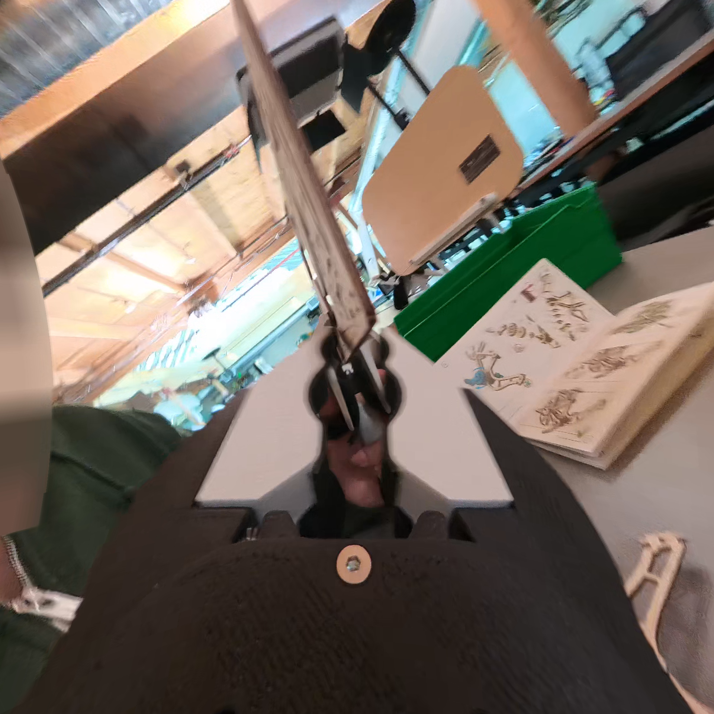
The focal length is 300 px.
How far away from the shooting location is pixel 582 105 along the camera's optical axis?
2151mm

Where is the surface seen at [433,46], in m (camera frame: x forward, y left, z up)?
(3.902, -0.996, 4.043)

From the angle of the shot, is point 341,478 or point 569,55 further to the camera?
point 569,55

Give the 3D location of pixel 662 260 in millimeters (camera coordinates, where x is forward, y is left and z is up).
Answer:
(315, -321, 101)

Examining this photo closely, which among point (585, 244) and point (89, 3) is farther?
point (89, 3)

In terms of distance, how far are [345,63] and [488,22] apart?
245.2 cm

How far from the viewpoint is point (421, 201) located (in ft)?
2.046

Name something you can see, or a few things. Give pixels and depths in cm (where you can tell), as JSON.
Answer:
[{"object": "open instruction booklet", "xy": [579, 363], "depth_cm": 26.2}, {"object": "green bin", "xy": [511, 278]}, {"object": "flat wooden sheet", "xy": [301, 185]}]

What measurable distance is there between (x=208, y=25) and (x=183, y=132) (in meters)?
0.712

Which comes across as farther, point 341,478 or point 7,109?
point 7,109

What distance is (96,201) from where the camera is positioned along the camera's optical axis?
6.250 feet

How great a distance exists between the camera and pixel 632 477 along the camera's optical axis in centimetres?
16.9

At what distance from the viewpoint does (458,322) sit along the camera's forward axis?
38.9cm

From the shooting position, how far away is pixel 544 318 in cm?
29.2

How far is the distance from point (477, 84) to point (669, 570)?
646 millimetres

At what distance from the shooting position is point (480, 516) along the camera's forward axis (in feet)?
0.200

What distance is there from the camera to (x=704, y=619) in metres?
0.112

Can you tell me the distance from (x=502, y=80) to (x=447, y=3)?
1.025 meters
